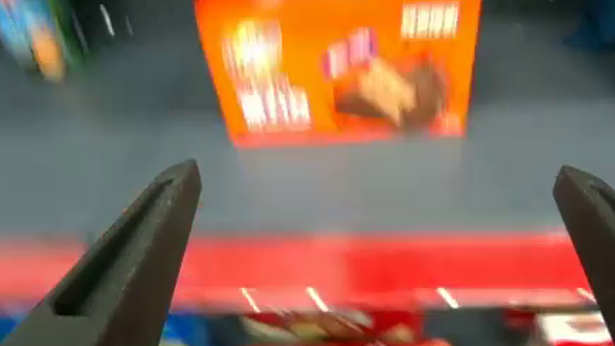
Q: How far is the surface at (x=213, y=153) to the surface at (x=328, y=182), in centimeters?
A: 9.0cm
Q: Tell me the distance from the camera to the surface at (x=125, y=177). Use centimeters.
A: 32.8cm
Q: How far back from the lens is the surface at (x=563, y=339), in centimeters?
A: 45.4cm
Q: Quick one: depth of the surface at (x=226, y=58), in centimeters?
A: 30.3cm
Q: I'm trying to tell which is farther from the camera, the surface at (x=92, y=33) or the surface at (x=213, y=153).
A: the surface at (x=92, y=33)
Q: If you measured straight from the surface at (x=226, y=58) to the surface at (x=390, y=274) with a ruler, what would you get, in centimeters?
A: 16.9cm
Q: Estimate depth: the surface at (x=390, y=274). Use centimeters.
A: 26.6cm
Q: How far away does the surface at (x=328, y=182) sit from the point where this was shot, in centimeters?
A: 29.4cm
